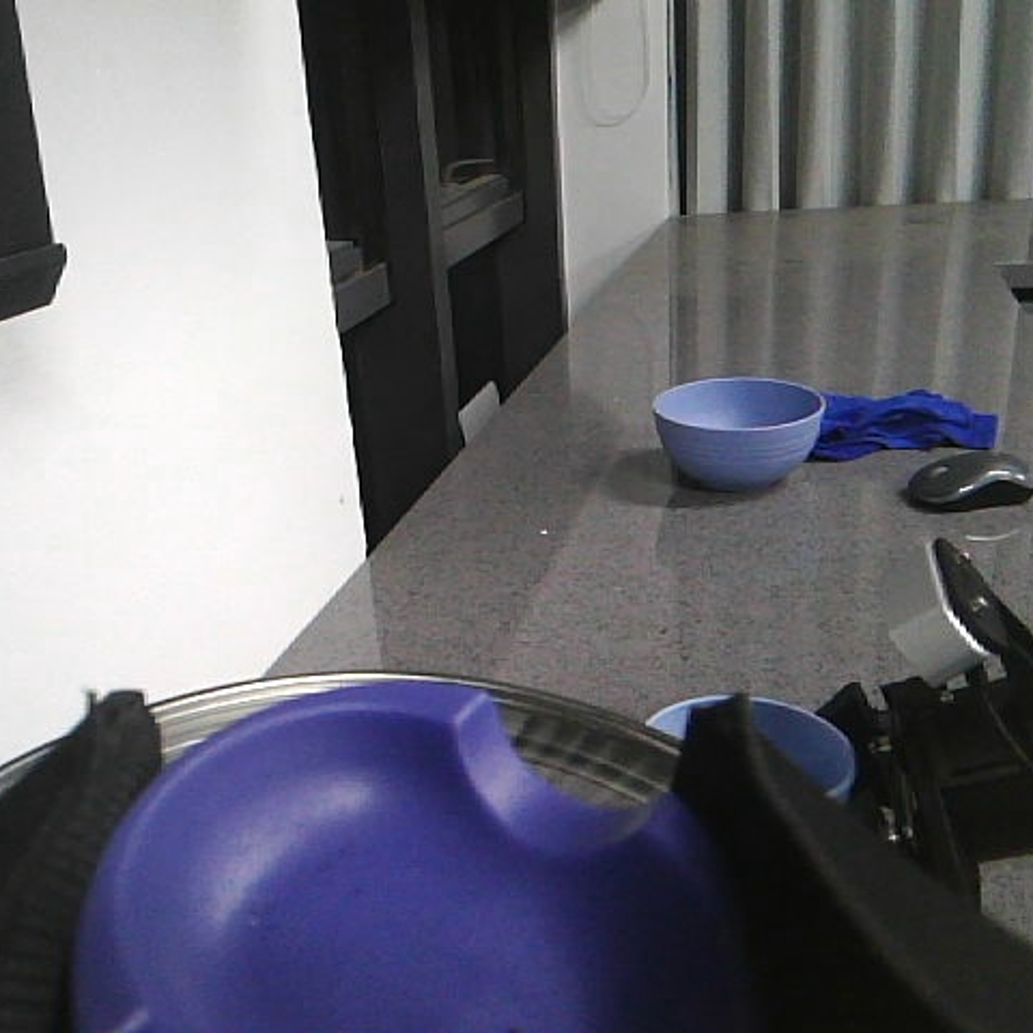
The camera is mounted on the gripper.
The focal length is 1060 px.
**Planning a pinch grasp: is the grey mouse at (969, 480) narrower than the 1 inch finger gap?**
no

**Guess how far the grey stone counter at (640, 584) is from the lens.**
0.787 meters

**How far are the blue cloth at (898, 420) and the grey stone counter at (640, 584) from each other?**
0.370 meters

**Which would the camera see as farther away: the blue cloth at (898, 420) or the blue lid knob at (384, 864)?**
the blue cloth

